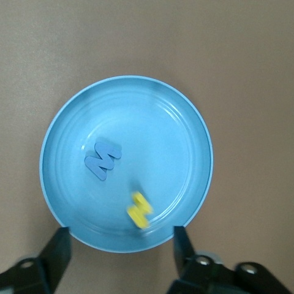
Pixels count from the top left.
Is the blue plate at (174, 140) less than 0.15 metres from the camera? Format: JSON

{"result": false}

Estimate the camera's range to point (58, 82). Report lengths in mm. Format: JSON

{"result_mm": 254}

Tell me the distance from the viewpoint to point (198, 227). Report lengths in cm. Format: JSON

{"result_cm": 32.2}

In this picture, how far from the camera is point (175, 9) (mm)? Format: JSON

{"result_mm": 288}

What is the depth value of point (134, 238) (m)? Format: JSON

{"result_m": 0.280}

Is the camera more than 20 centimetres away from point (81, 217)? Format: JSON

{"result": true}

